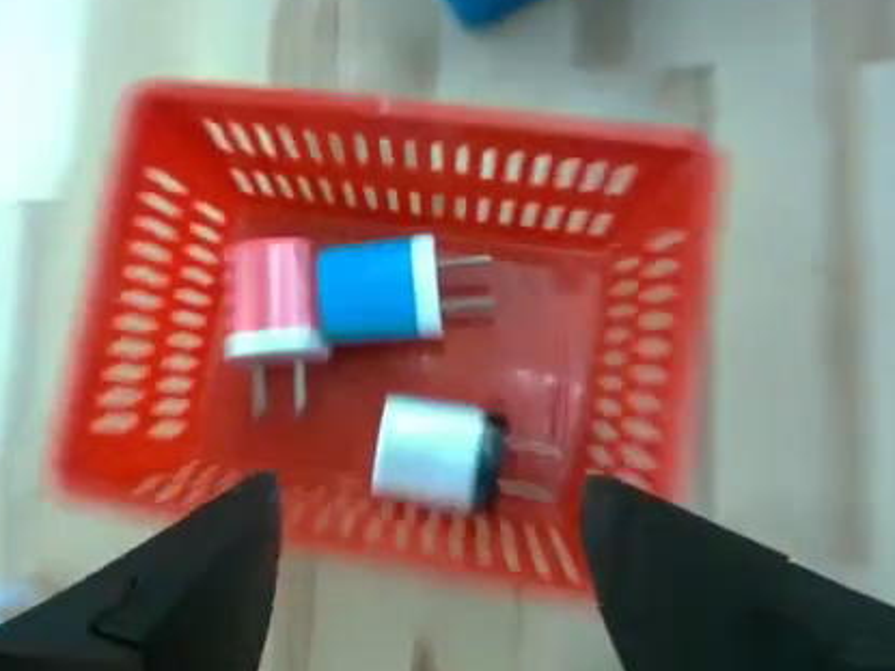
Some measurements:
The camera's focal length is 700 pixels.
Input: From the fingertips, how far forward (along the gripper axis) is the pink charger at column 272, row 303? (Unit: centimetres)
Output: 10.1 centimetres
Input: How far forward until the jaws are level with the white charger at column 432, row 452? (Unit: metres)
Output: 0.076 metres
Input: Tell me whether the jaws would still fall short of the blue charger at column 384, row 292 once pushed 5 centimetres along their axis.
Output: Yes
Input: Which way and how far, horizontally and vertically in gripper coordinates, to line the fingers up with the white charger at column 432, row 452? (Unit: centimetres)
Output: Right 0.7 centimetres, then down 2.8 centimetres
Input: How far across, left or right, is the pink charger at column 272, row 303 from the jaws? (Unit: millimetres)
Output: Left 38 millimetres
